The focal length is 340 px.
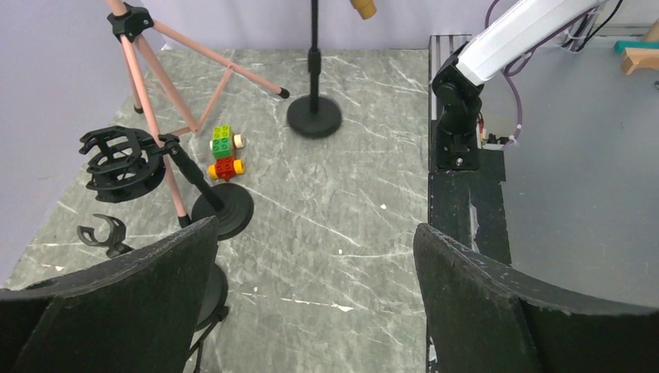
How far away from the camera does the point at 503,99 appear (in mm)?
661

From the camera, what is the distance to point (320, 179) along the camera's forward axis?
0.612 meters

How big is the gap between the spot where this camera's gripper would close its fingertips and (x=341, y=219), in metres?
0.417

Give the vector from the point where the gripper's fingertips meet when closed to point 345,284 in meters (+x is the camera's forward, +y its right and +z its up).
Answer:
(0.355, 0.031, -0.126)

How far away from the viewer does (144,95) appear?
1.635 ft

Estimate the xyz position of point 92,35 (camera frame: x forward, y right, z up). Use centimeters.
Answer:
(71.5, -51.0, 33.0)

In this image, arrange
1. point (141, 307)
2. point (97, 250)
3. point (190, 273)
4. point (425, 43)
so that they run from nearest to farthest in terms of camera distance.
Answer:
point (141, 307), point (190, 273), point (97, 250), point (425, 43)

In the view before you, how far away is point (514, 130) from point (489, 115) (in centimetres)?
5.5

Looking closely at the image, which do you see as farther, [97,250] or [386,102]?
[386,102]

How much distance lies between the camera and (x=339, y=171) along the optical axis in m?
0.617

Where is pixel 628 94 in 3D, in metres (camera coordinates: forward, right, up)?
(0.633, 0.572, 0.180)

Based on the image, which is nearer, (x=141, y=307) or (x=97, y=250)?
(x=141, y=307)

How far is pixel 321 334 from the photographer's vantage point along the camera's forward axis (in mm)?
471

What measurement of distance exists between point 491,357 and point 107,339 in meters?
0.089

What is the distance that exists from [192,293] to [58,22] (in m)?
0.794

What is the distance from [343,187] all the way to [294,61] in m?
0.387

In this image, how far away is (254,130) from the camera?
2.287 ft

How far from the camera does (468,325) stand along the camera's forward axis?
0.297 ft

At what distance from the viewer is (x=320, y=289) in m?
0.505

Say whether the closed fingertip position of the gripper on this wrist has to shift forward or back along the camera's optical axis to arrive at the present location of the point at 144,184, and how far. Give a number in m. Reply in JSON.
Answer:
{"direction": "forward", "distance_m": 0.258}

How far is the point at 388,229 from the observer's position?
0.544 m

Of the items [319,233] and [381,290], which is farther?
[319,233]

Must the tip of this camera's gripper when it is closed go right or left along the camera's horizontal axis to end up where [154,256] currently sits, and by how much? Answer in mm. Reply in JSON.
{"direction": "left", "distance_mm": 45}

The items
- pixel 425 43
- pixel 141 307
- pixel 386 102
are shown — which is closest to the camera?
pixel 141 307

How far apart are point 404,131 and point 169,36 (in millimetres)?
436

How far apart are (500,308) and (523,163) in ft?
1.935

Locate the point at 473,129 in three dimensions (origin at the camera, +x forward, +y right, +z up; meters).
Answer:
(0.597, 0.259, 0.106)
